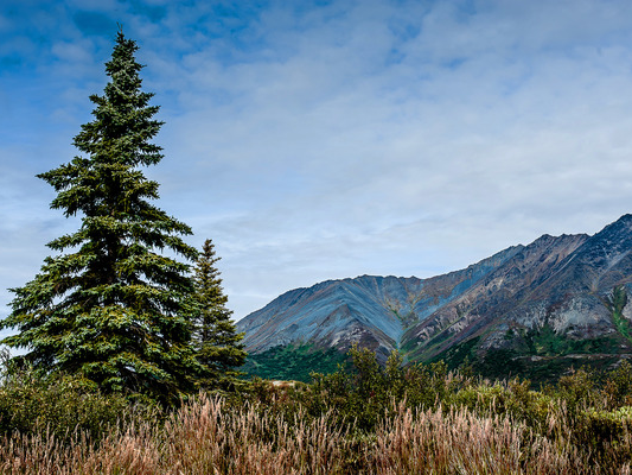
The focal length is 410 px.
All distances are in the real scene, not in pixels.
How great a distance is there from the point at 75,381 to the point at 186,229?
6.91 m

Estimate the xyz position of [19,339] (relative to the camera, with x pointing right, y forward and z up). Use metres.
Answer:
(-9.47, 13.34, -3.25)

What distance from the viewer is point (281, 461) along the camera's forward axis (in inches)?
196

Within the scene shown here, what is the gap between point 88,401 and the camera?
925cm

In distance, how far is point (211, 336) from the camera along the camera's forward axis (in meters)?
26.5

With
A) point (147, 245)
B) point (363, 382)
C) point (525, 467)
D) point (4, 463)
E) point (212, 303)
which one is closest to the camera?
point (525, 467)

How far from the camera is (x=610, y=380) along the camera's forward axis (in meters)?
21.8

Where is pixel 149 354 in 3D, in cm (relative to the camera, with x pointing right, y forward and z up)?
(-555, 1383, -392)

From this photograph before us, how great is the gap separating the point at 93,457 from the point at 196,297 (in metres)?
20.3

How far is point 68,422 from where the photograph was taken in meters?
7.94

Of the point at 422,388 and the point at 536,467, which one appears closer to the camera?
the point at 536,467

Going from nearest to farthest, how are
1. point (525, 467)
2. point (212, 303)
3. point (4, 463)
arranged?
point (525, 467) → point (4, 463) → point (212, 303)

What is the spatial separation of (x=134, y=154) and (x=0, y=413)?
11.6m

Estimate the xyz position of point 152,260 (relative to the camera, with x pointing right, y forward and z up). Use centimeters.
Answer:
(-581, 1468, -83)

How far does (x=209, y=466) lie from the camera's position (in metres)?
5.24

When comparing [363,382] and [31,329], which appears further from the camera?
[31,329]

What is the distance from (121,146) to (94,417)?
11077 millimetres

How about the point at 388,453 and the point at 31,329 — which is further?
the point at 31,329

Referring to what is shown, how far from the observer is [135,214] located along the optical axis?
633 inches

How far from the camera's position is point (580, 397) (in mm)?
11333

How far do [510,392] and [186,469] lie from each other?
1035 centimetres

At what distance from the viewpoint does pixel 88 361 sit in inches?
527

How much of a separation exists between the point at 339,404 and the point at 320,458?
3609 mm
